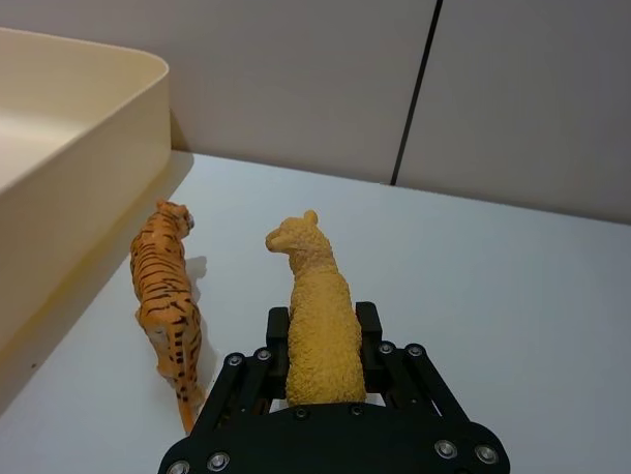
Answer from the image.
The difference in camera distance, the box @ (76, 119) minus the llama @ (318, 326), is 195mm.
The difference in camera distance, the spot at (82, 152) minus the spot at (323, 331), is 54mm.
The difference in camera distance, the spot at (533, 172) minus the tiger @ (169, 294), is 186mm.
The difference in camera distance, the spot at (627, 285) minus the spot at (127, 144), is 50mm.
The range from the camera to the spot at (383, 288) is 269mm.
As far as I can tell, the spot at (199, 250) is 270mm from the camera.
The segment joining the llama @ (318, 326) and the spot at (627, 285) has a length of 276mm.
The box @ (76, 119) lies at a distance from the tiger @ (169, 294) of about 264mm.
